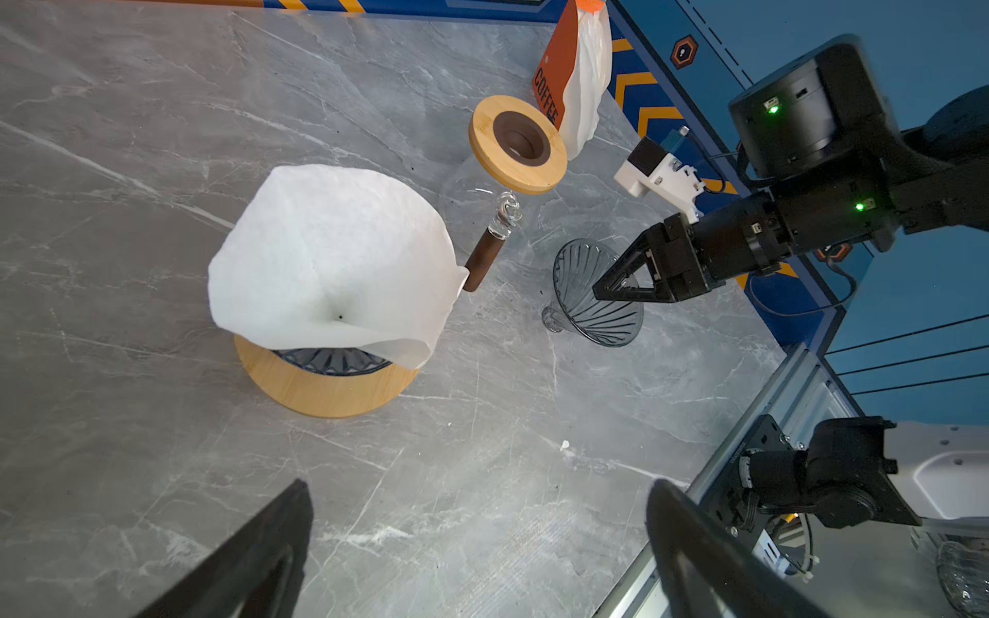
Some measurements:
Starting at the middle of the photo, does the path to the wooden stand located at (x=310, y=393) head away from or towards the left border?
towards
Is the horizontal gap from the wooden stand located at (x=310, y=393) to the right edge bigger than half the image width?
yes
